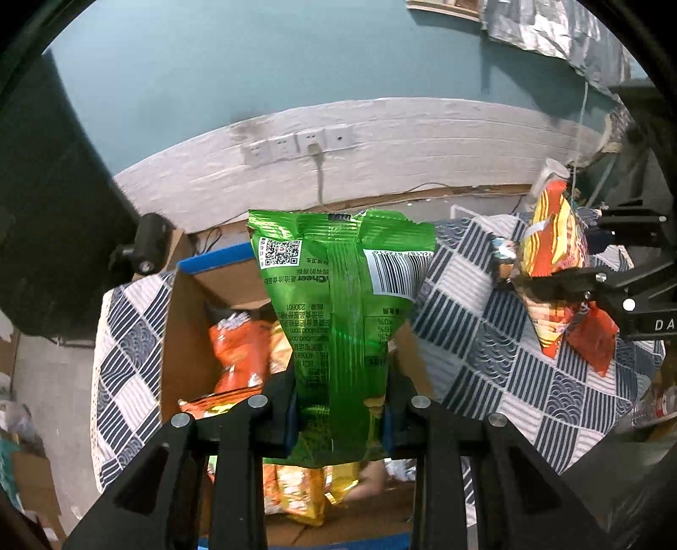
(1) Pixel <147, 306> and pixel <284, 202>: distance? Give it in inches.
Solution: 25.0
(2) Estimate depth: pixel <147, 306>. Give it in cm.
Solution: 36.3
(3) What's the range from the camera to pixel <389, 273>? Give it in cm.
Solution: 8.9
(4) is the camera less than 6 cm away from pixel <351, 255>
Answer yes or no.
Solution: no
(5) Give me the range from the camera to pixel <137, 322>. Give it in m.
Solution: 0.348
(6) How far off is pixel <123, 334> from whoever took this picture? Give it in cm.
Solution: 33.3
